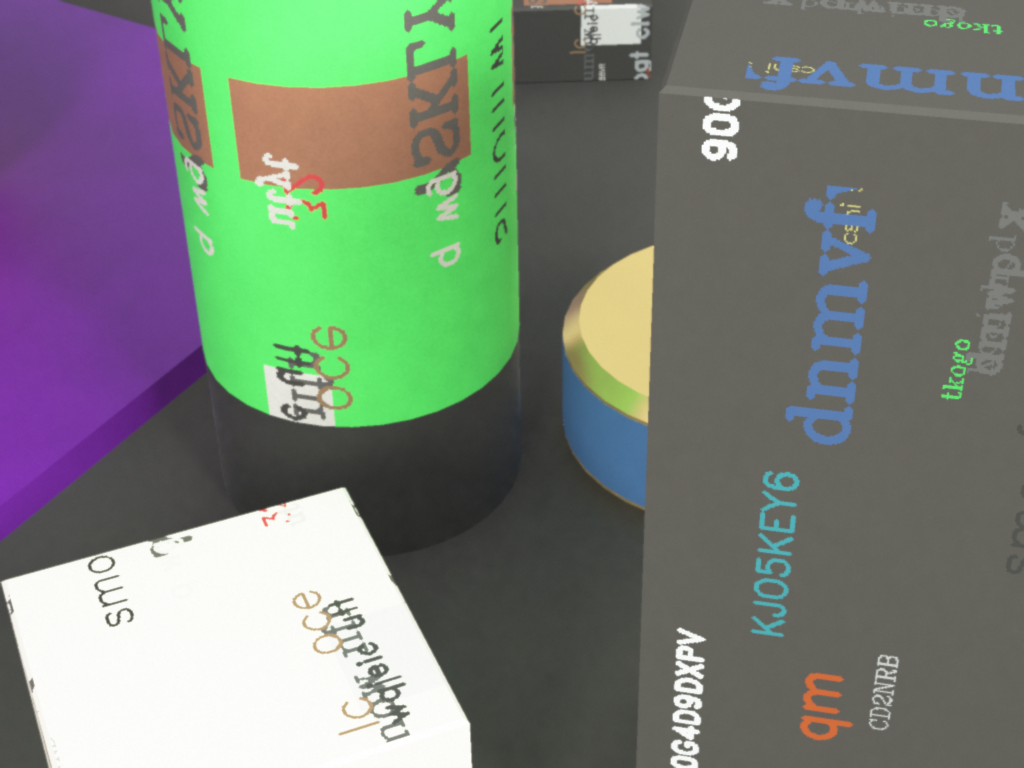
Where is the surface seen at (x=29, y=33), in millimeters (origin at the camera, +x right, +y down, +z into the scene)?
(-169, -123, 641)

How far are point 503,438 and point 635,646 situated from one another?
0.205 ft

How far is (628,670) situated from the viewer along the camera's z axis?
405 mm

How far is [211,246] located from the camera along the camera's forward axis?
39.7 centimetres

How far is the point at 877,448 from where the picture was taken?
0.885 feet

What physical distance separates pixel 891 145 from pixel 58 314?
31.6cm

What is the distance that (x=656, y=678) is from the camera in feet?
1.01

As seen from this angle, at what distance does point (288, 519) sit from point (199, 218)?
0.260ft

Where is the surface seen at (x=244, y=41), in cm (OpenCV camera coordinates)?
(-5.2, -6.7, 35.7)

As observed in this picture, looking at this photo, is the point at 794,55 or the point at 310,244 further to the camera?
the point at 310,244

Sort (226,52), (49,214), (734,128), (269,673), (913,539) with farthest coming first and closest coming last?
(49,214) > (226,52) > (269,673) > (913,539) > (734,128)

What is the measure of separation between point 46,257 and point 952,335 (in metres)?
0.34

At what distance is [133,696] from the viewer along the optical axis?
0.32 meters

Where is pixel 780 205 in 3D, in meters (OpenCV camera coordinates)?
(0.036, -0.024, 0.249)

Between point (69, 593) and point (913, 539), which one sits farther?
point (69, 593)

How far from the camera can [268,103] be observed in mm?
364

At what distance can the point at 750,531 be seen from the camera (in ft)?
0.93

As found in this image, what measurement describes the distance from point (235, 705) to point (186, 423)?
0.17 m

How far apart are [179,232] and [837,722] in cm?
29.3

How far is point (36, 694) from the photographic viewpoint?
319 mm

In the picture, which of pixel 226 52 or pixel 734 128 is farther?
pixel 226 52

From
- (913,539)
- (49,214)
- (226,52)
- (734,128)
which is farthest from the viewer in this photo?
(49,214)

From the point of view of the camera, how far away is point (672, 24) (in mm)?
658
